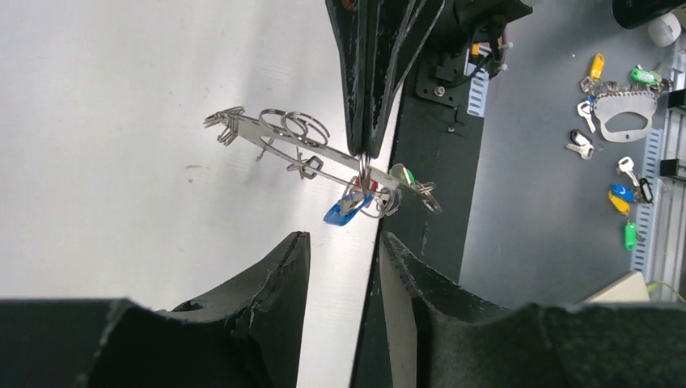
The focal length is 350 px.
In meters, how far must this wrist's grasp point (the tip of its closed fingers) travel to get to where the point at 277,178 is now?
0.29

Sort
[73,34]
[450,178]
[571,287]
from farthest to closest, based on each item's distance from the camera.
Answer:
[571,287]
[450,178]
[73,34]

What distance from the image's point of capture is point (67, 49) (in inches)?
14.35

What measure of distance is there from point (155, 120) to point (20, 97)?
12.5 cm

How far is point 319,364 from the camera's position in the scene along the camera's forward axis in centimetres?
43.7

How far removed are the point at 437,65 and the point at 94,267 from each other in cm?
48.0

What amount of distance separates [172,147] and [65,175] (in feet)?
0.35

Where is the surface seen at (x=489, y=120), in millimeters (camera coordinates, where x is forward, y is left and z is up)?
(514, -209, 112)

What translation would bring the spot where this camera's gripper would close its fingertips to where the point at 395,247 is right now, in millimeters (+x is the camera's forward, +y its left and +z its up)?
(-30, -18, 1)

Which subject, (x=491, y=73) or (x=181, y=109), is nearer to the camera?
(x=181, y=109)

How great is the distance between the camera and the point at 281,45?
0.43m

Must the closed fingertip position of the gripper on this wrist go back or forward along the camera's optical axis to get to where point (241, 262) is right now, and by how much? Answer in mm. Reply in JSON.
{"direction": "forward", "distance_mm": 262}

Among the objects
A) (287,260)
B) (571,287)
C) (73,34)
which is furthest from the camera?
(571,287)

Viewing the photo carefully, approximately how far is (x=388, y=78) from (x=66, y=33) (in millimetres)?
416

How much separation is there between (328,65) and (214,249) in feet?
0.87

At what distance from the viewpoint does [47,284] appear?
357mm

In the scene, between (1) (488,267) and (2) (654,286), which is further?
(2) (654,286)

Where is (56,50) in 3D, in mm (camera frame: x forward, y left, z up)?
(362, 304, 153)

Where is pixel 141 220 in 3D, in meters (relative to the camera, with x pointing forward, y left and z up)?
(0.383, 0.225, -0.025)

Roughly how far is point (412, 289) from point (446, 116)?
446mm

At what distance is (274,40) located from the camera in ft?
1.40

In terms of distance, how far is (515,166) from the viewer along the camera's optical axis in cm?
52.7

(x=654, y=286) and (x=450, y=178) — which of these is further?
(x=654, y=286)

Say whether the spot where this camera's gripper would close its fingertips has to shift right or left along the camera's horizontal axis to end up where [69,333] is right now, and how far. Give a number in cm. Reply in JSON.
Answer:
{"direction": "left", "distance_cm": 2.4}

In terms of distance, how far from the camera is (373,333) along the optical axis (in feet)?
1.50

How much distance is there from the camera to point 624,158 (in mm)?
590

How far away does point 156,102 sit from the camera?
1.273 feet
